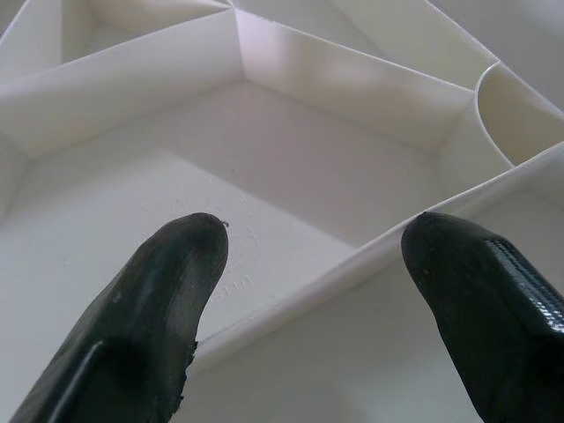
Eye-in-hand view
The distance from the camera to the spot at (273, 131) is 18.6 cm.
The camera is separated from the spot at (280, 279) by 13.7 cm.
Looking through the camera, the spot at (524, 283) is about 6.1 cm away.
